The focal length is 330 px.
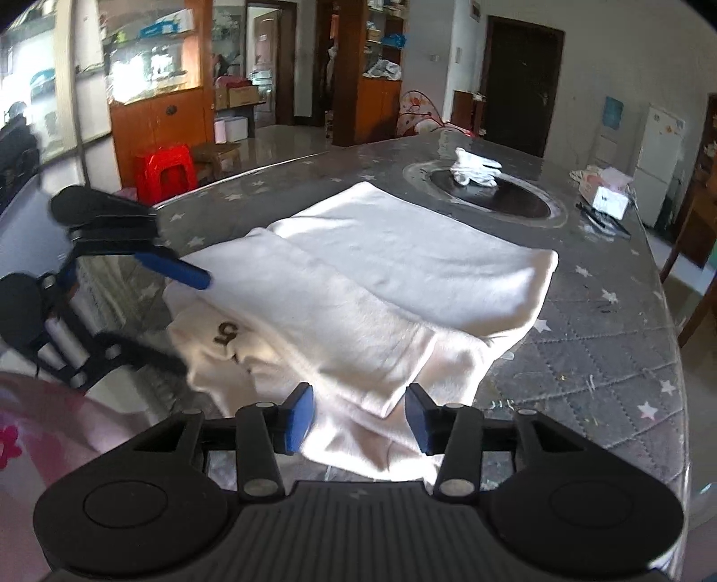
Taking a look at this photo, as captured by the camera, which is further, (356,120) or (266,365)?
(356,120)

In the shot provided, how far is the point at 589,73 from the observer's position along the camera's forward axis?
97.23 inches

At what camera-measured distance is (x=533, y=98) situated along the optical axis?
320.0 cm

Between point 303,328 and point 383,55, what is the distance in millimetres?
4062

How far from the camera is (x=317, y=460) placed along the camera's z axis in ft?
0.531

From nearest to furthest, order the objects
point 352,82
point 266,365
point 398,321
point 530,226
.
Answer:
1. point 266,365
2. point 398,321
3. point 530,226
4. point 352,82

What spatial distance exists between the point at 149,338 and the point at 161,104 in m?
2.082

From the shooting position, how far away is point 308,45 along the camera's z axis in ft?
11.548

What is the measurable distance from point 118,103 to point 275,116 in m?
3.481

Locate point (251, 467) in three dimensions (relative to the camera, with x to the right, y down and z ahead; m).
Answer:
(-0.022, 0.033, 0.061)

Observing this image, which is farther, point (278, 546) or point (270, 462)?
point (270, 462)

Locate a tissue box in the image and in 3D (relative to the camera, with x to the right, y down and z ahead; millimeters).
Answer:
(605, 193), at (518, -244, 523)

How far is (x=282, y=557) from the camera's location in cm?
3.7

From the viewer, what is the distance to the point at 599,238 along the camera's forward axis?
1.437 ft

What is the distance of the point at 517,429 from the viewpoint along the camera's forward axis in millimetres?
75

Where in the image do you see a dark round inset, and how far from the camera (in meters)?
(493, 197), 0.512 meters

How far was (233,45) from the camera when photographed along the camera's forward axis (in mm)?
3330

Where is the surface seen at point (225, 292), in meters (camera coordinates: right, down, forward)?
(-0.099, -0.013, 0.234)

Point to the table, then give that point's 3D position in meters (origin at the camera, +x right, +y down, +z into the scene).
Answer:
[605, 336], at (0.238, 0.026, 0.256)

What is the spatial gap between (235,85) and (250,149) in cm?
98.0
